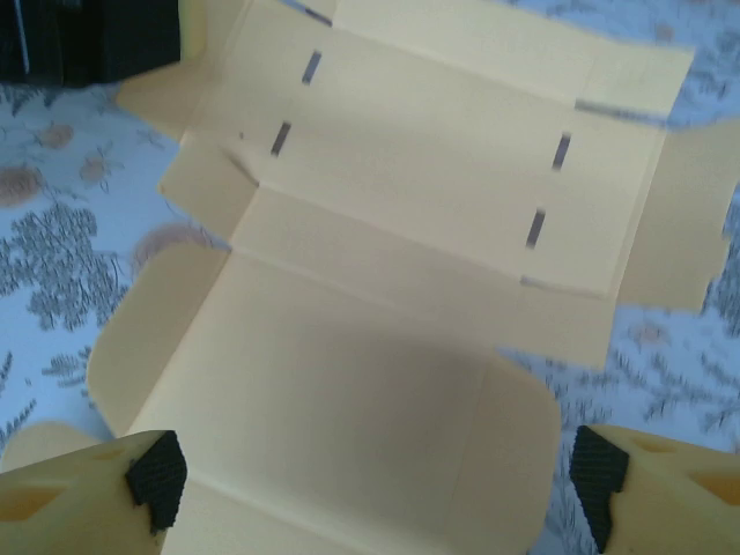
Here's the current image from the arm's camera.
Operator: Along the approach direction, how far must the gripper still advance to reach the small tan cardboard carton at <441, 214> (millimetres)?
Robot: approx. 159 mm
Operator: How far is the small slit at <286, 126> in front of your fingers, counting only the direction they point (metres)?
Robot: approx. 0.19 m
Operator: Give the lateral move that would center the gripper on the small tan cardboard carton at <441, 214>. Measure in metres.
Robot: right 0.04 m
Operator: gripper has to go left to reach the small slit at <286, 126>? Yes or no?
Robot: yes
